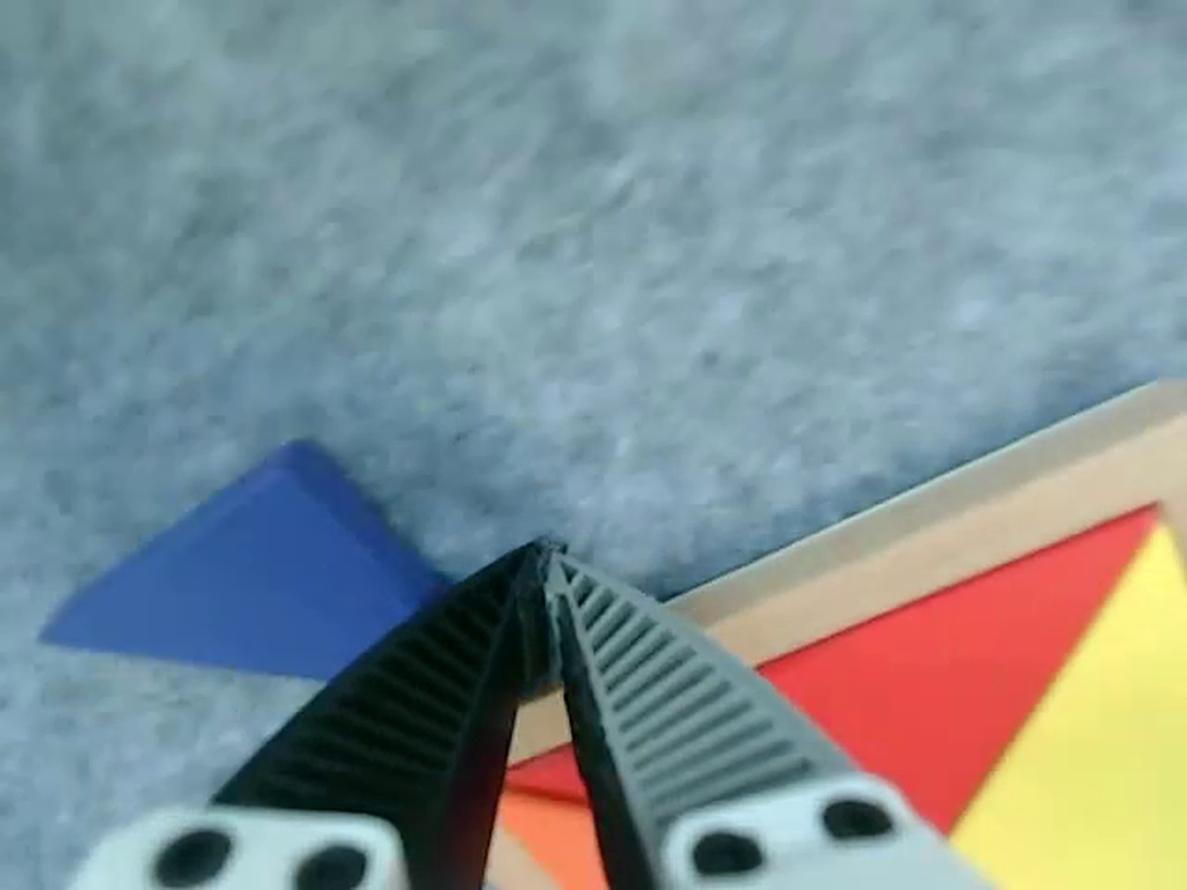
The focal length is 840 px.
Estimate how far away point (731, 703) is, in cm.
8.9
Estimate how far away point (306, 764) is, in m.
0.084
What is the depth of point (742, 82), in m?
0.085
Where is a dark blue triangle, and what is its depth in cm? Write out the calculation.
Pixel: (251, 583)
Edges: (184, 520), (293, 675)
Apparent size = √((293 − 184)² + (675 − 520)²) = 189 px
Actual size ≈ 2.8 cm
Distance from the camera = focal length × actual size / apparent size = 840 × 2.8 / 189 = 12.4 cm
